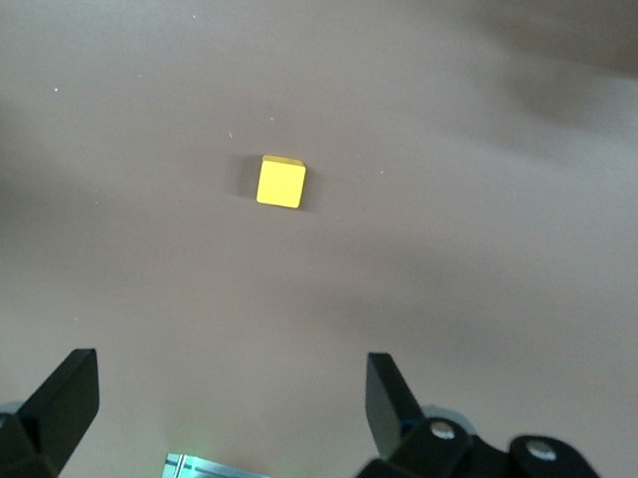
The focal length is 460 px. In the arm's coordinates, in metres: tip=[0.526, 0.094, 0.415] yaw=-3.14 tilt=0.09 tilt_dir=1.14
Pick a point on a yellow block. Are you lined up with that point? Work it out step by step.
Yellow block: pixel (283, 174)
Spot straight below the gripper: (266, 185)
Offset right in the image ≈ 0.020 m
Offset up in the image ≈ 0.013 m
Image right, in the arm's axes = (cos(yaw), sin(yaw)) = (cos(-3.14), sin(-3.14)) = (-1.000, -0.002)
Image up, in the arm's axes = (-sin(yaw), cos(yaw)) = (0.002, -1.000)
Move = offset right * image right + offset up * image up = 0.020 * (-1.000, -0.002) + 0.013 * (0.002, -1.000) = (-0.020, -0.013) m
New position = tip + move = (0.526, 0.094) + (-0.020, -0.013) = (0.506, 0.081) m
Distance to move = sqrt((-0.020)^2 + (-0.013)^2) = 0.024 m
Lined up (within 0.02 m)? 0.024 >= 0.02, so no
